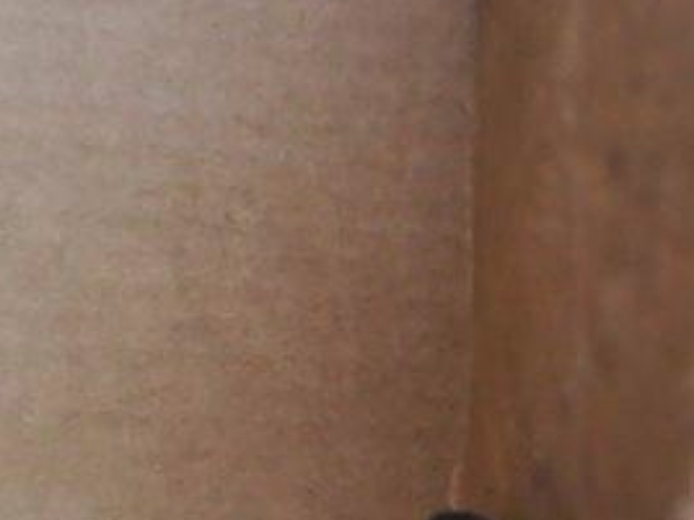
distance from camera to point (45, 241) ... 15.6 cm
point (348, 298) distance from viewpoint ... 15.9 cm
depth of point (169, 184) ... 15.5 cm
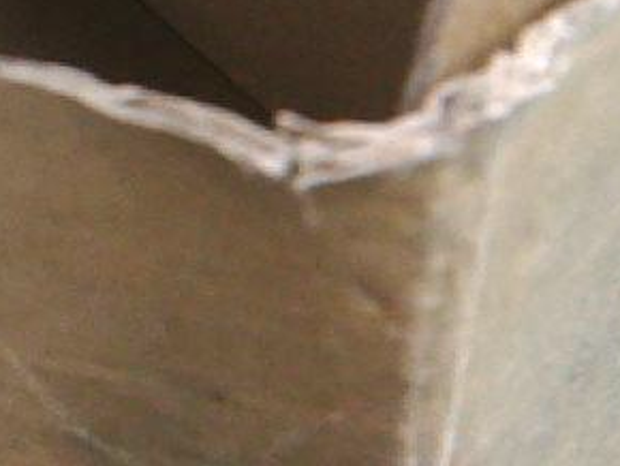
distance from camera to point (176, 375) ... 10.1 cm
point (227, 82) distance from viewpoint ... 32.6 cm
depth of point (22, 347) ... 10.3 cm
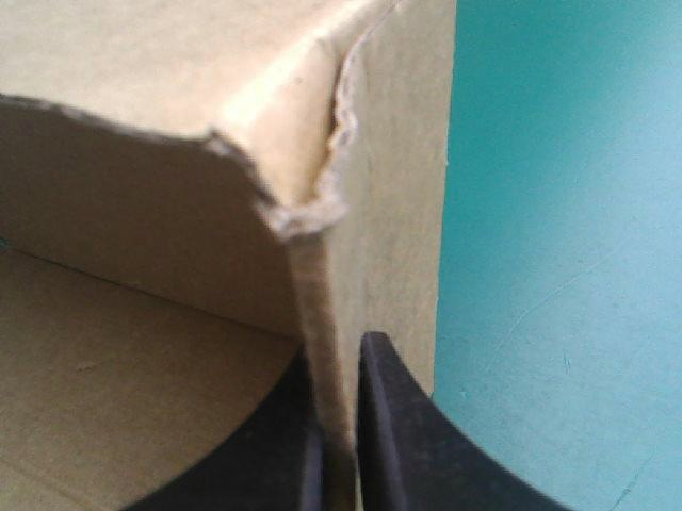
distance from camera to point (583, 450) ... 20.4 cm
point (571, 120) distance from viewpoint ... 32.3 cm
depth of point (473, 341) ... 24.2 cm
